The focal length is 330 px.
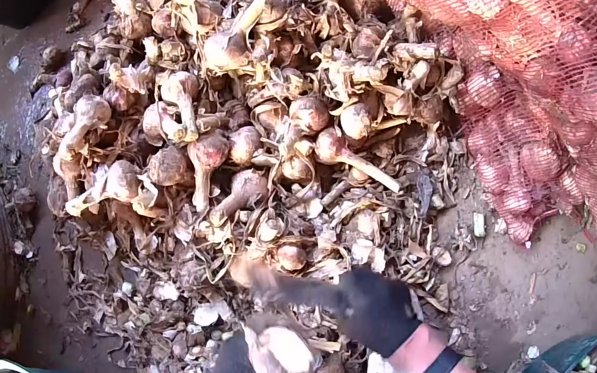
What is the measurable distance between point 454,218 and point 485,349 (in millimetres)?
242

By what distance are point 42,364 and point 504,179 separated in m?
0.946

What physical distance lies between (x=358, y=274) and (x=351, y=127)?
0.647 feet

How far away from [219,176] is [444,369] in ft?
1.325

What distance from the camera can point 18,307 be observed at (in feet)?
1.572

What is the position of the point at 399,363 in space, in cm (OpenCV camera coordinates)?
(11.5, 18.6, 30.3)

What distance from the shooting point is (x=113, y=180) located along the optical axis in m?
0.410

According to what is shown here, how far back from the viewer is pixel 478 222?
473mm

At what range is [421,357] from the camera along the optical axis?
0.295 metres

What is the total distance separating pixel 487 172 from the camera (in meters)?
0.444

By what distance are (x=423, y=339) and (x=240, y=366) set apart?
0.666 ft

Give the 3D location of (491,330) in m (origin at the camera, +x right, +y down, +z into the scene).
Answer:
(0.344, 0.227, 0.453)

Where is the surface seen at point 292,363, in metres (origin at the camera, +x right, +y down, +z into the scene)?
(-0.002, 0.138, 0.231)

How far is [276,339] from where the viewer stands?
0.247 meters

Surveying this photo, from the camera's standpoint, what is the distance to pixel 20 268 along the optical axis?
1.641 ft

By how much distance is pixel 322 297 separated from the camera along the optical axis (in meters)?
0.328

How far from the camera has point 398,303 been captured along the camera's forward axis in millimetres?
323
